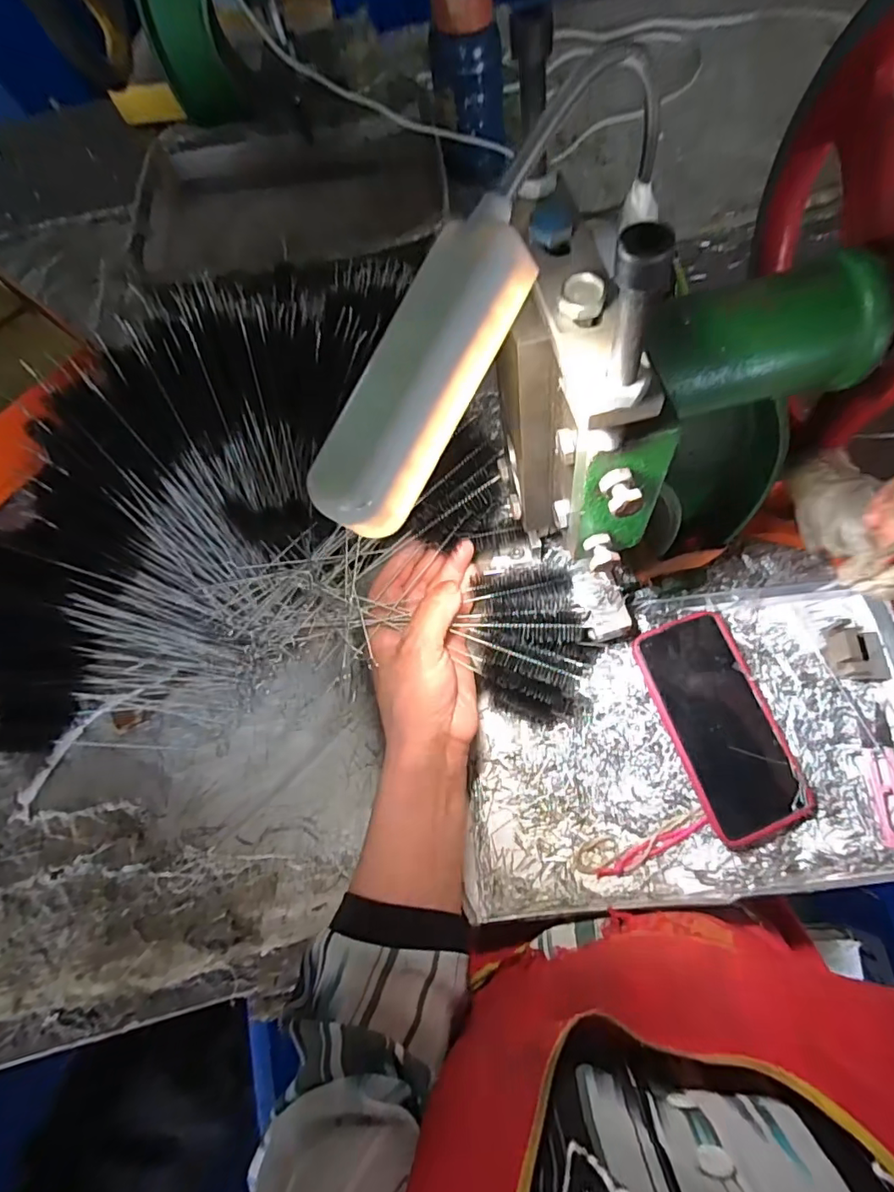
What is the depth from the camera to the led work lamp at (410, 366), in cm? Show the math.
Edges: (511, 203), (338, 523)
True span parallel to the image plane ≈ 8.8 cm
Apparent span = √((511 - 338)² + (523 - 203)²) = 364 px
Focal length ≈ 530 px
Depth = focal length × true span / apparent span = 530 × 8.8 / 364 = 12.8 cm
